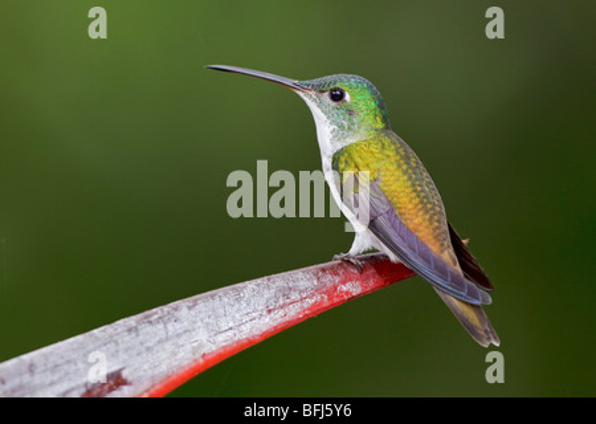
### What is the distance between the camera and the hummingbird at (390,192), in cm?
around 22.2 cm

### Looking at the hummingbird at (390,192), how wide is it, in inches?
around 1.0 in

